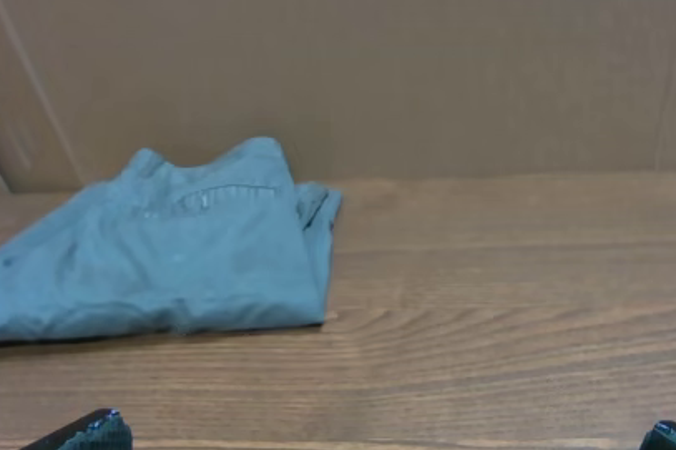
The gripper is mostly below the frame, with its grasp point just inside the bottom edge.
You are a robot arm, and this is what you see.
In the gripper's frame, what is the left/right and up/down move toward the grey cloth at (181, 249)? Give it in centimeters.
left: 16.7 cm; down: 11.7 cm
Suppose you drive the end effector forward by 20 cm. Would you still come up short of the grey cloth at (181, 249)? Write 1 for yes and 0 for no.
1
